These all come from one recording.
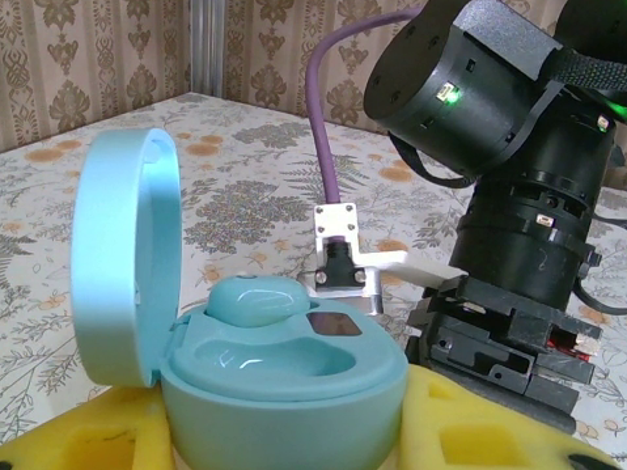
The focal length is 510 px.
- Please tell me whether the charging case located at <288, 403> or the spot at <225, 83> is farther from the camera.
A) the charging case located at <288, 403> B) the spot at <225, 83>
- B)
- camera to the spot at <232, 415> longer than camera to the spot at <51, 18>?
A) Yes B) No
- B)
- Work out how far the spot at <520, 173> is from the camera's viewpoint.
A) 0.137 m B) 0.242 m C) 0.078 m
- B)
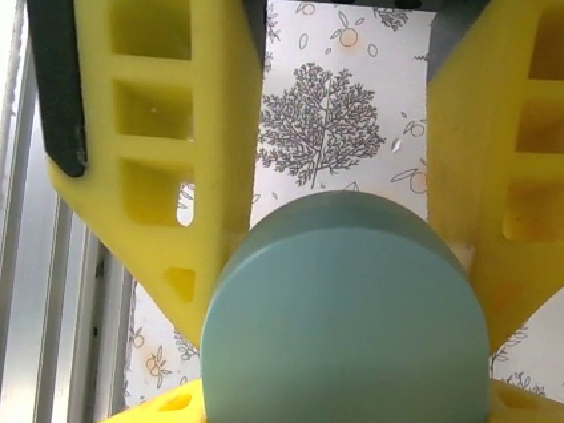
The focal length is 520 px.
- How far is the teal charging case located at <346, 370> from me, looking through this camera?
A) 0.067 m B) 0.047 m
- A)
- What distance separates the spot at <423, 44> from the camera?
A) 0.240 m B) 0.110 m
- A)
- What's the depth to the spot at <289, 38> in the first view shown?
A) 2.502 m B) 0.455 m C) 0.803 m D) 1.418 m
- C)
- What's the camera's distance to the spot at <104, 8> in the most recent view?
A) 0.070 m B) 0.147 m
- A)
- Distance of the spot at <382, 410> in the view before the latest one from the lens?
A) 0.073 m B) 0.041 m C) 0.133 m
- A)
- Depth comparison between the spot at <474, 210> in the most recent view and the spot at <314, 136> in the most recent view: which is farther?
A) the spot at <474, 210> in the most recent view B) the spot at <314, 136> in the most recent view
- B)
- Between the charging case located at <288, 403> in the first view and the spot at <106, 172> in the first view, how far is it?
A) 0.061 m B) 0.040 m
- B)
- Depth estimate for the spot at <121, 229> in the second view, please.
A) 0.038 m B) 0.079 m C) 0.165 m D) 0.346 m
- B)
